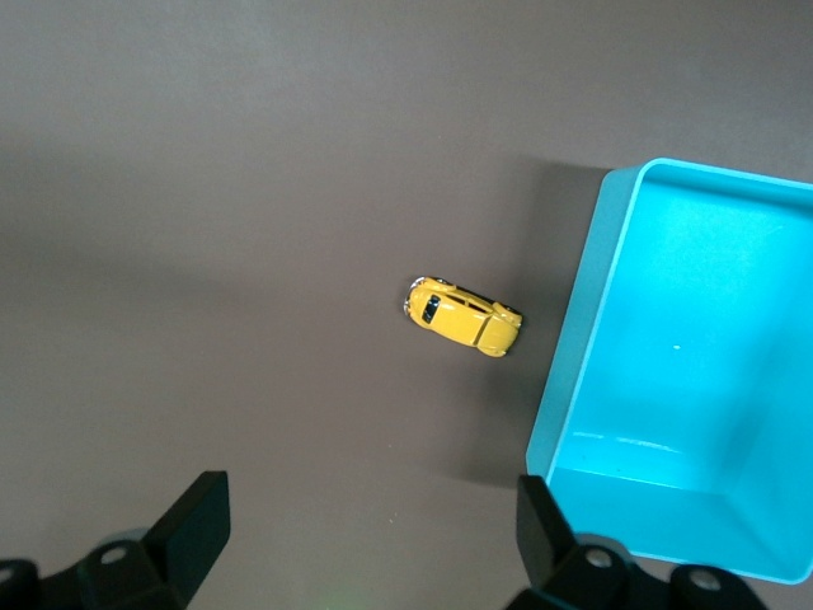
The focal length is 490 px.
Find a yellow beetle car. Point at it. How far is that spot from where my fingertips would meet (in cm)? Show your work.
Where the fingertips would meet: at (377, 486), depth ≈ 16.4 cm
Yellow beetle car: at (438, 305), depth ≈ 44.1 cm
Ahead = object depth − fingertip depth = 44.1 − 16.4 = 27.7 cm
Right of the fingertips ≈ 3.7 cm
Down from the fingertips ≈ -6.1 cm
Straight-line distance = √(ahead² + right² + down²) = √(27.7² + 3.7² + (-6.1)²) = 28.6 cm
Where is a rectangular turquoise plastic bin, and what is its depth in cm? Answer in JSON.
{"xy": [670, 447], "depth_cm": 49.4}
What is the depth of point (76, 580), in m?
0.100
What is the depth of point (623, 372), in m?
0.475
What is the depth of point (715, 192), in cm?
42.2
